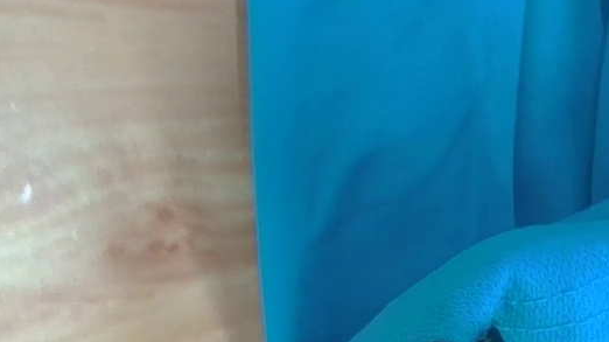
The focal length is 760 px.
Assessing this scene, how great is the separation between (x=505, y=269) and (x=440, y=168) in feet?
0.428

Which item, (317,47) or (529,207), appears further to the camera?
(529,207)

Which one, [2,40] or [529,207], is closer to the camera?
[2,40]

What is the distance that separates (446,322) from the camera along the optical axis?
13.4 centimetres

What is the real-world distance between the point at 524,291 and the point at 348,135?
0.420 ft

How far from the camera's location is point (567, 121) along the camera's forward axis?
0.269 m

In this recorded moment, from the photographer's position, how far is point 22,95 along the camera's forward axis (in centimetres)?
24.6

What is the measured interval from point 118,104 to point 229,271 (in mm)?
64

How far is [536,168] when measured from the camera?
27.0cm

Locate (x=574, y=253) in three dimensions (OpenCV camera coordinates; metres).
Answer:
(0.052, 0.016, 0.139)

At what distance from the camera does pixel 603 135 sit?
0.267m

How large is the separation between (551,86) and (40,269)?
18.1 cm

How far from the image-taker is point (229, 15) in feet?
0.823

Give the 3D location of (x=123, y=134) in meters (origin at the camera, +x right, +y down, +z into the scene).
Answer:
(-0.054, -0.010, 0.252)

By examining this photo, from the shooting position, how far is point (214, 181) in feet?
0.852

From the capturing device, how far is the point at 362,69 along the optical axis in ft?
0.840

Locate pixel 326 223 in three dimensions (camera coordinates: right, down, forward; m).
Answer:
(0.008, 0.018, 0.262)

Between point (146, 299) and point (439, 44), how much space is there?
5.09 inches

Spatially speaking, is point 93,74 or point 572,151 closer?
point 93,74

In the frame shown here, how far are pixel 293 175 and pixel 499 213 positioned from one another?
2.99 inches

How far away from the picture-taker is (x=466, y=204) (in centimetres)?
26.8
